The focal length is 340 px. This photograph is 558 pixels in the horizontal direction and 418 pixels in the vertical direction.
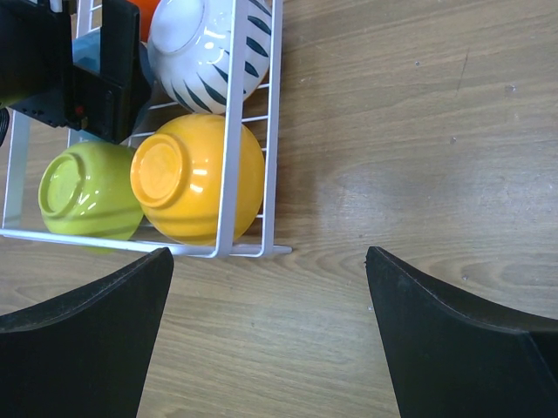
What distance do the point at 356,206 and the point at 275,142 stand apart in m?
0.083

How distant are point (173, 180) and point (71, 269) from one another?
1.021 ft

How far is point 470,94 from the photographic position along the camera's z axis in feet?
0.800

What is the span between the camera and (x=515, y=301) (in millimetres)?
221

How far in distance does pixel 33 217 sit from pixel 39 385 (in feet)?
1.747

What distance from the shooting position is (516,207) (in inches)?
8.86

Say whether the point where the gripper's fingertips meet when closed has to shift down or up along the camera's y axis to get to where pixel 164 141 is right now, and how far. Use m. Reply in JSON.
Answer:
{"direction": "up", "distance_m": 0.068}

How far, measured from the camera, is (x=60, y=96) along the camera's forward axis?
0.227 m

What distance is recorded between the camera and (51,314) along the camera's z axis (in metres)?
0.080

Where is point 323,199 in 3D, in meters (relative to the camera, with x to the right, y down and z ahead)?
(0.035, -0.009, 0.290)

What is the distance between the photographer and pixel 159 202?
23.5cm

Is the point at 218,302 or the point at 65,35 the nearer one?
the point at 65,35

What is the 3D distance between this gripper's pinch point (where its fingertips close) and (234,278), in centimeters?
18.5

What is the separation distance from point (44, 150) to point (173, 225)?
38.5 cm

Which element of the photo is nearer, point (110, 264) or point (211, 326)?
point (211, 326)

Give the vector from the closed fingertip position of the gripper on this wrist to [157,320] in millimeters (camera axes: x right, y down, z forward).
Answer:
(-42, 23, -17)

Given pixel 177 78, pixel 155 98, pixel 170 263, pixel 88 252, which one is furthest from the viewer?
pixel 88 252

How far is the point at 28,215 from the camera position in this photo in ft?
1.659

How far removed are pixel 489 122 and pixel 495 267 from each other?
0.101m

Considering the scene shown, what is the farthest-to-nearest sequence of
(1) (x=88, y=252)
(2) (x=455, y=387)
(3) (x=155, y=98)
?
1. (1) (x=88, y=252)
2. (3) (x=155, y=98)
3. (2) (x=455, y=387)

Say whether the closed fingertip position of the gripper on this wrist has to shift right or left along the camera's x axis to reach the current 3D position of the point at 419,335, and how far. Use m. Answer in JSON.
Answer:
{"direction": "right", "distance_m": 0.043}

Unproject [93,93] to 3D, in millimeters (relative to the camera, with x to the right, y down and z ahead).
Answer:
(-133, -83, 241)

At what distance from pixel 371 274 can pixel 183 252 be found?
10.0cm

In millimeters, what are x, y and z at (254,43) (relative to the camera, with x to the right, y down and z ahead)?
(-20, -121, 247)

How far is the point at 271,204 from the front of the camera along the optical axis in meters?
0.261

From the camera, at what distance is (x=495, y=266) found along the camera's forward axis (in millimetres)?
228

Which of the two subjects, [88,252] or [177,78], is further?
[88,252]
